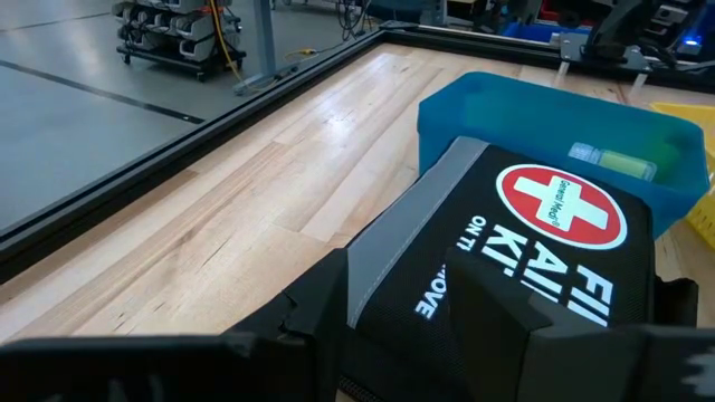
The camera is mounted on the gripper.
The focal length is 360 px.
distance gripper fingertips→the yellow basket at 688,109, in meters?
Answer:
roughly 0.419 m
